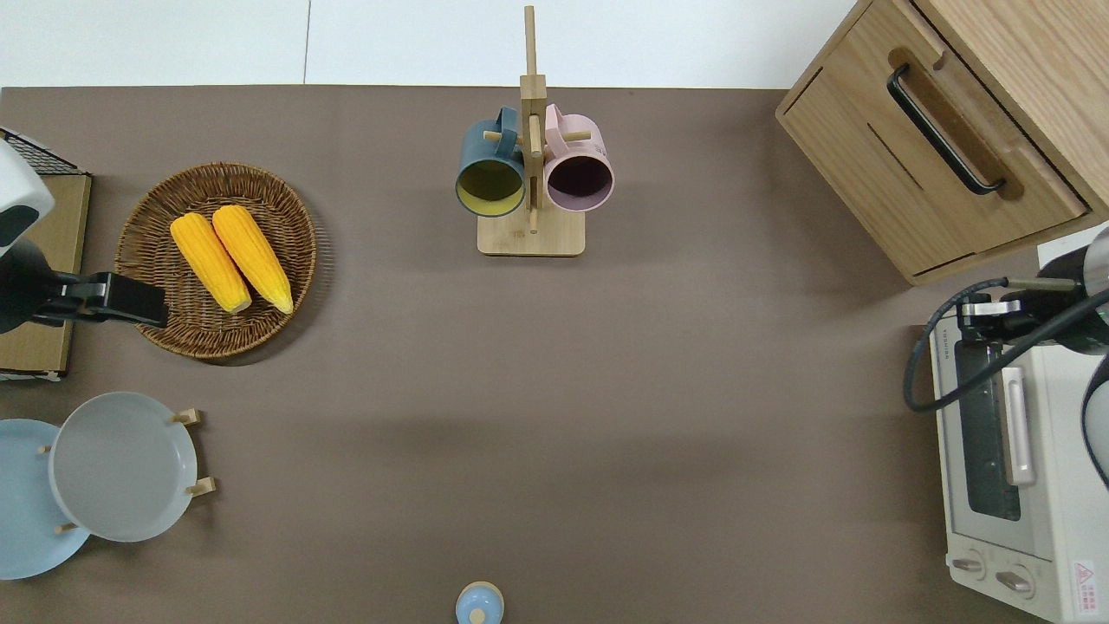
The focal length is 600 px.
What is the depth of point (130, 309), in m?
0.451
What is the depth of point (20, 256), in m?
0.395
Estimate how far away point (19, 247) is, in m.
0.397
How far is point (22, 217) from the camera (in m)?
0.354
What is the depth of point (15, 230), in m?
0.357
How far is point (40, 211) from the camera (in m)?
0.362
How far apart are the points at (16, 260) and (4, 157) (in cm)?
7.3
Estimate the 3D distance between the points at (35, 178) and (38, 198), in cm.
1.4
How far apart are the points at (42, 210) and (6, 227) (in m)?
0.020
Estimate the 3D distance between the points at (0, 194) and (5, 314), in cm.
9.3
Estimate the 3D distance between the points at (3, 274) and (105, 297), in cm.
5.8
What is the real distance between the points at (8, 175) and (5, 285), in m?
0.078
